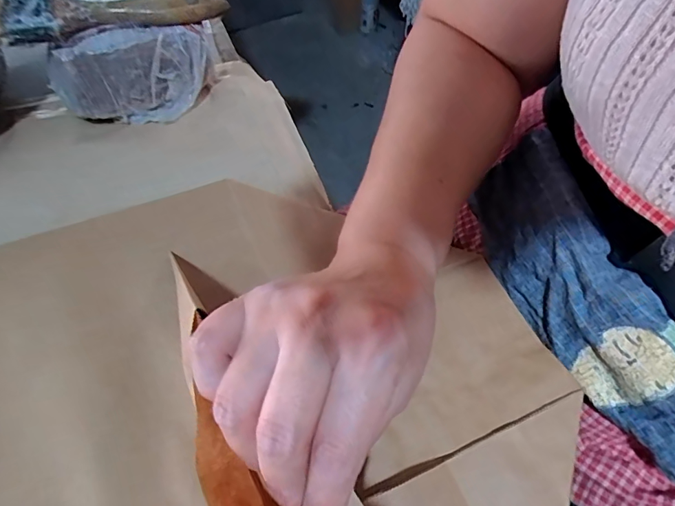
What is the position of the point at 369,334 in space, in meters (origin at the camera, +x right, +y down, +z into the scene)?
(0.011, 0.027, 0.144)

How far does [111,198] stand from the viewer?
32.2 centimetres

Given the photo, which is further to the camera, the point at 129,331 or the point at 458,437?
the point at 129,331

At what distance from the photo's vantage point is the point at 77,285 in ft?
0.898

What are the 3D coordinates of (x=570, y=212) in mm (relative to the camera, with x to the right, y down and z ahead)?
(138, -24, 255)

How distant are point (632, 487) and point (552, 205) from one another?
0.185 m

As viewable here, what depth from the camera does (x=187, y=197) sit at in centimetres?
31.6

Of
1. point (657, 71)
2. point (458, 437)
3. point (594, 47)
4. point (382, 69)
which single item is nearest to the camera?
point (657, 71)

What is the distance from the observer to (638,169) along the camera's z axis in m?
0.187

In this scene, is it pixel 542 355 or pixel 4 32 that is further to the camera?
pixel 4 32

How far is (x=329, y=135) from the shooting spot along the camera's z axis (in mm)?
1388

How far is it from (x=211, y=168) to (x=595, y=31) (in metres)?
0.255

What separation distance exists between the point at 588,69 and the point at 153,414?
0.900ft

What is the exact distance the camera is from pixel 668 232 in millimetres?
212

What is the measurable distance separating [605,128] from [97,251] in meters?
0.302

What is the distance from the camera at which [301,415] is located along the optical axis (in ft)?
0.455

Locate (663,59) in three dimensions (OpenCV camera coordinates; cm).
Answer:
(12.0, -7.2, 15.9)

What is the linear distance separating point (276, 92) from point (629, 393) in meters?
0.341

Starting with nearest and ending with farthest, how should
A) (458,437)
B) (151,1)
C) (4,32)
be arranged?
(458,437) < (4,32) < (151,1)

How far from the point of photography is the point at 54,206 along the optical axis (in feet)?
1.059

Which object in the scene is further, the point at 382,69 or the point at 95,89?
the point at 382,69

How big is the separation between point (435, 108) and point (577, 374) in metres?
0.182

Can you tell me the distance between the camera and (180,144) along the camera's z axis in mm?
339
